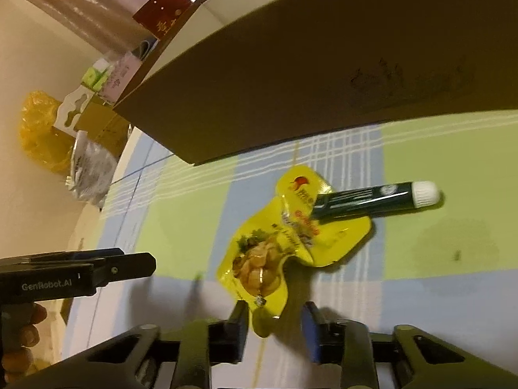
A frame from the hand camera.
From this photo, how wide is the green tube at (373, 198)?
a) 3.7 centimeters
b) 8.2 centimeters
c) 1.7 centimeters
c

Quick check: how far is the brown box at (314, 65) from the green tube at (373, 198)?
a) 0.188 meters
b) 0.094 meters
b

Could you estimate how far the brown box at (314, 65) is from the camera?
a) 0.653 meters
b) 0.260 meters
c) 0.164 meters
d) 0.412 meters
c

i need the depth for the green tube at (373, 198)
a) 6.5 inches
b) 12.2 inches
a

